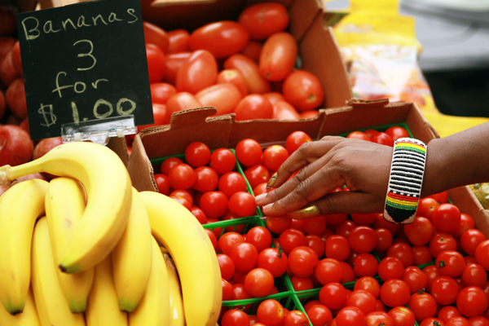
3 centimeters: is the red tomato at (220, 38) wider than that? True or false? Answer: True.
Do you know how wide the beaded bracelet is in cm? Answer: 2.7 centimeters.
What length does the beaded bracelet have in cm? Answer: 6.7 centimeters.
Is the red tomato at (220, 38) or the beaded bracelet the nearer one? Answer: The beaded bracelet.
